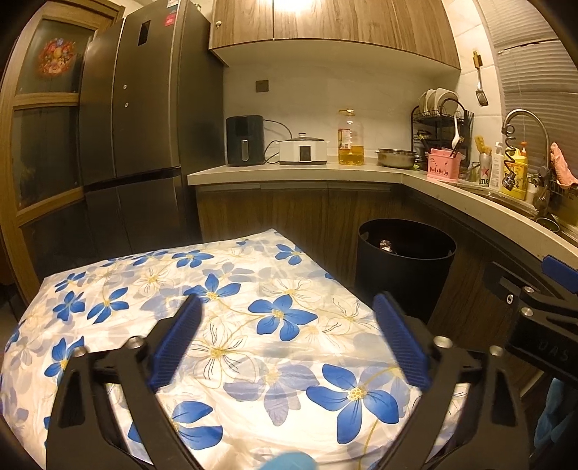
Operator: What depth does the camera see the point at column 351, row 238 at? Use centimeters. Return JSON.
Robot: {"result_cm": 102.2}
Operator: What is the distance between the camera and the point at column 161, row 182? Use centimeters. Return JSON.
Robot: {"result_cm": 82.8}
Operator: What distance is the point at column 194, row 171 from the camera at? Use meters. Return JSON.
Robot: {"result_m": 1.007}
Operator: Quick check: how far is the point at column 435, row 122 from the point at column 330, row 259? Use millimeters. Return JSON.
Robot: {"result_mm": 1149}
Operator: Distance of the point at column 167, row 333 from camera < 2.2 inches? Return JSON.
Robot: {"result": false}
